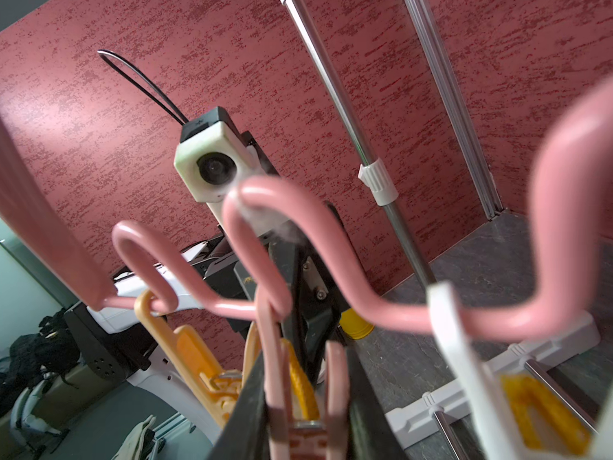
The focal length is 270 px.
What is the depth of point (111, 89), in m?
0.605
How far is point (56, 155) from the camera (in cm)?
61.4
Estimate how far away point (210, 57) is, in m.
0.625
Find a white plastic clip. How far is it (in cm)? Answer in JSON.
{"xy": [372, 173], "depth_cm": 32.2}
